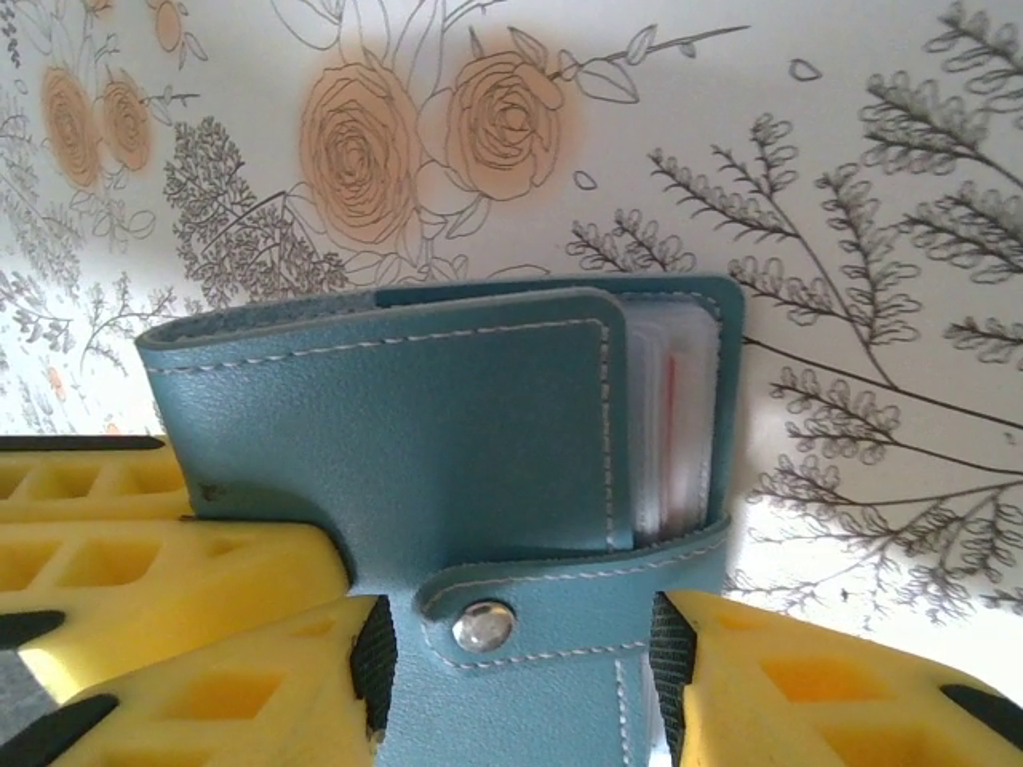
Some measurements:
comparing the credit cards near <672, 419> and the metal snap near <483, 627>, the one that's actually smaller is the metal snap.
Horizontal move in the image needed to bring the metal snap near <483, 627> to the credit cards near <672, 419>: right.
